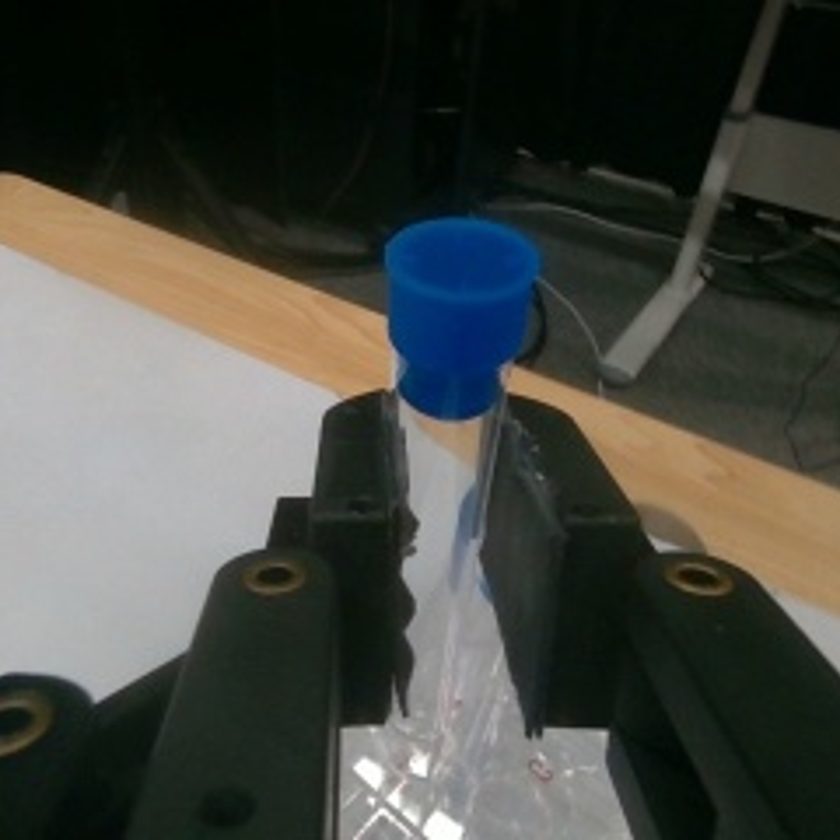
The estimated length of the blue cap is 1.9 centimeters.
